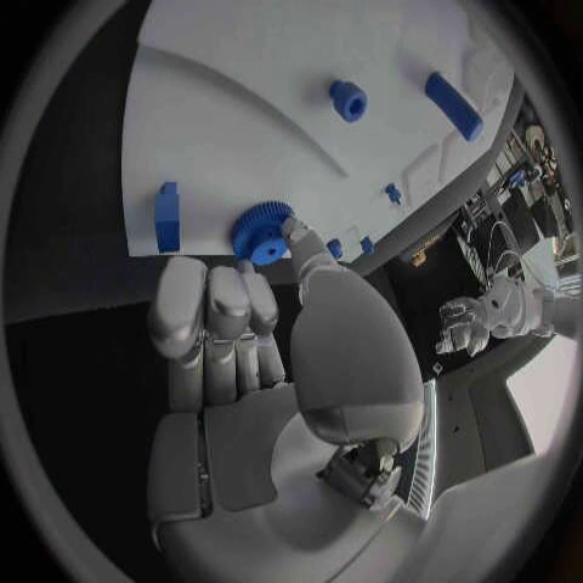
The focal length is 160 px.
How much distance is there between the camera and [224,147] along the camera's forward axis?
2.78 inches

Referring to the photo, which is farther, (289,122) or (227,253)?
(227,253)

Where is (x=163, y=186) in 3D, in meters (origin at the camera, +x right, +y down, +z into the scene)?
(-0.070, -0.048, 0.070)

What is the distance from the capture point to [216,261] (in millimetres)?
160

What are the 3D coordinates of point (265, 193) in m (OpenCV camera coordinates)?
(-0.016, -0.057, 0.111)

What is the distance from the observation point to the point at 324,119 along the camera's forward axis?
65mm

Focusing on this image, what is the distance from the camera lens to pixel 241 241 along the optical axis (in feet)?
0.401

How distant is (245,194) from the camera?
10.5 cm

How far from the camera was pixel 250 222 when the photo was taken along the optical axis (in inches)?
4.47

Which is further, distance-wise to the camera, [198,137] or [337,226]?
[337,226]

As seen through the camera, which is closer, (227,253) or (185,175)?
(185,175)

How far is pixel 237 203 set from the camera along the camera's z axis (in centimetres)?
10.8

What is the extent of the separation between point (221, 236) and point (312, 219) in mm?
90

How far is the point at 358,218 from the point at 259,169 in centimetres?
15.3

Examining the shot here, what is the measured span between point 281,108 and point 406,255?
1.821 metres

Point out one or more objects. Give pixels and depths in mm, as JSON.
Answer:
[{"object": "blue gear", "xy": [260, 232], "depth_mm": 120}, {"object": "blue block", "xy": [169, 218], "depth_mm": 63}]

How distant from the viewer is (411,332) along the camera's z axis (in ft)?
7.603

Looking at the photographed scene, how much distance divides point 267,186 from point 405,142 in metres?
0.126
